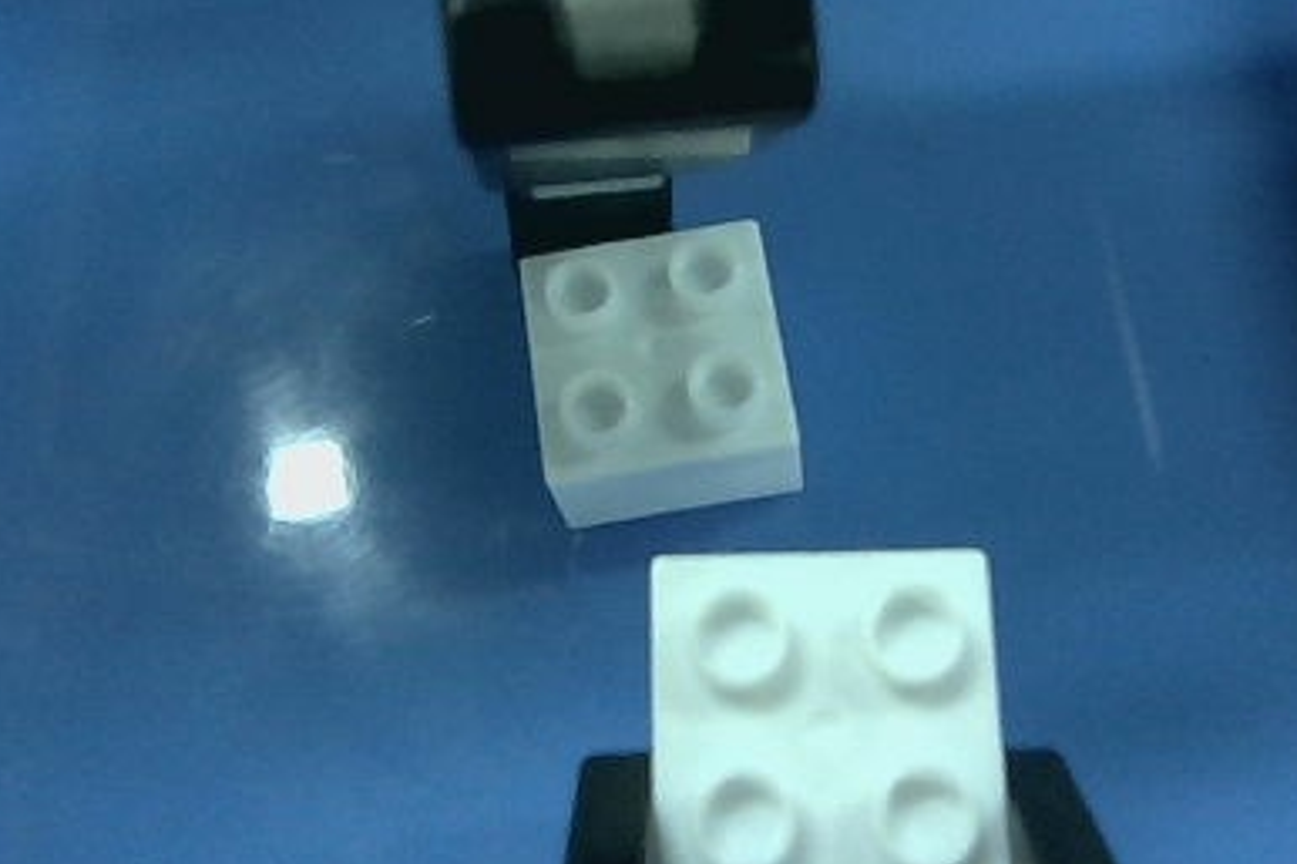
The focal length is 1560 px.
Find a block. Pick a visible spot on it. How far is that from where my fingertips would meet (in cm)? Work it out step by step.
Where the fingertips would meet: at (820, 852), depth ≈ 16.0 cm
Block: at (828, 751), depth ≈ 14.1 cm
Ahead = object depth - fingertip depth = 14.1 - 16.0 = -1.9 cm
Right of the fingertips ≈ -0.1 cm
Down from the fingertips ≈ -1.6 cm
Straight-line distance = √(ahead² + right² + down²) = √((-1.9)² + (-0.1)² + (-1.6)²) = 2.5 cm
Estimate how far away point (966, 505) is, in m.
0.208
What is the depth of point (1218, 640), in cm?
19.8
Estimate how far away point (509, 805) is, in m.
0.197
